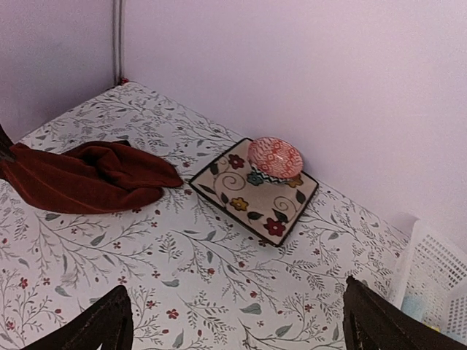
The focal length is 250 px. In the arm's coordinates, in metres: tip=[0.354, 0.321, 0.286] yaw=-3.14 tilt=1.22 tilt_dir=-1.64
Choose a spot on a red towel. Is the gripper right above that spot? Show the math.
Red towel: at (98, 178)
Spot straight below the gripper: (199, 346)
Offset right in the image ≈ -0.215 m
Offset up in the image ≈ 0.262 m
Image right, in the arm's axes = (cos(yaw), sin(yaw)) = (cos(-3.14), sin(-3.14)) = (-1.000, -0.002)
Image up, in the arm's axes = (-sin(yaw), cos(yaw)) = (0.002, -1.000)
Move = offset right × image right + offset up × image up = -0.215 × (-1.000, -0.002) + 0.262 × (0.002, -1.000) = (0.216, -0.262) m
Goal = tip + move = (0.354, 0.321) + (0.216, -0.262) = (0.570, 0.059) m
Length of the move = √(0.216² + (-0.262)²) = 0.340 m
Lined up (within 0.02 m)? 0.340 ≥ 0.02, so no
